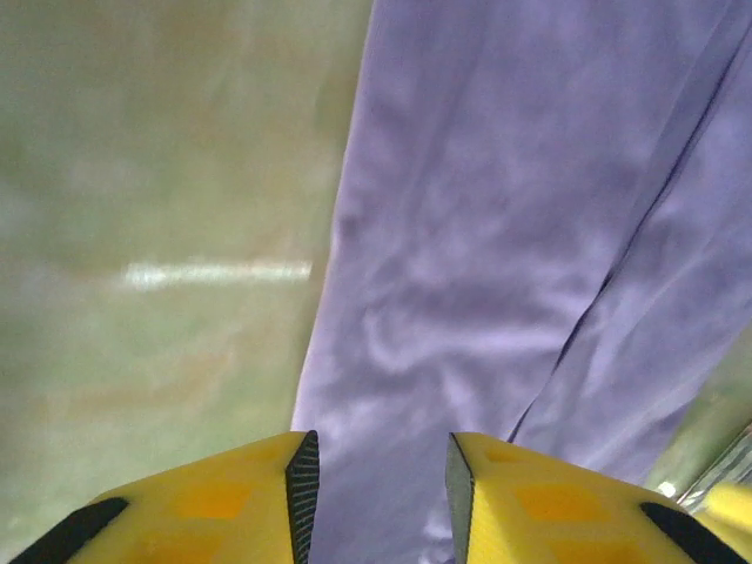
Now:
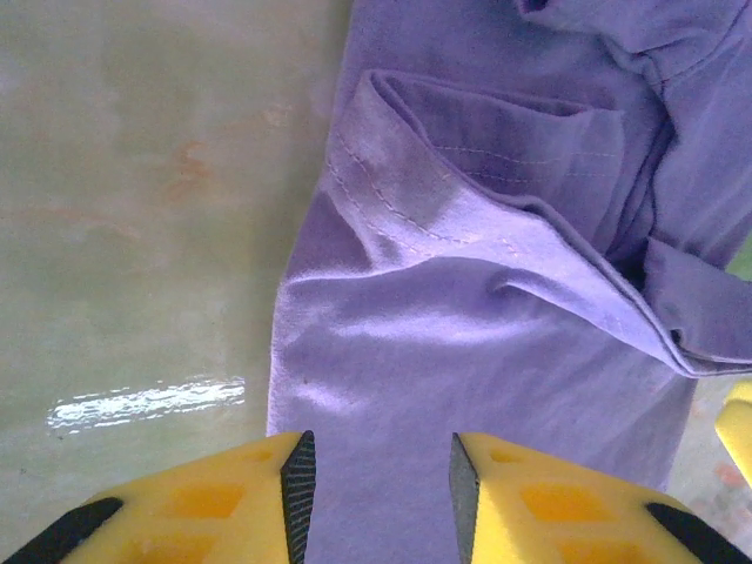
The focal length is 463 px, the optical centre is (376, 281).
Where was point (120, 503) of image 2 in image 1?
on the gripper
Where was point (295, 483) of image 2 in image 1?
on the gripper
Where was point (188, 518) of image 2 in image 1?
on the gripper
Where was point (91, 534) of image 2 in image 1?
on the gripper
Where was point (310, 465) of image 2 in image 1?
on the gripper
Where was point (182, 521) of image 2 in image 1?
on the gripper
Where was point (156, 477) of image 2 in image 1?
on the gripper
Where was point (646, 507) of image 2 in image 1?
on the gripper
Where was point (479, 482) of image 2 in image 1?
on the gripper
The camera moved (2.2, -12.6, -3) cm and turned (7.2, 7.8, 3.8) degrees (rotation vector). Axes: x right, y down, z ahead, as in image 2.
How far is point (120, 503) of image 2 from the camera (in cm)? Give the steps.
Same point in image 1: it moves with the camera, so can't triangulate
Depth ~ 6.4 cm
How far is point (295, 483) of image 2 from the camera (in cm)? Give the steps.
Same point in image 1: it moves with the camera, so can't triangulate
Depth ~ 8.6 cm
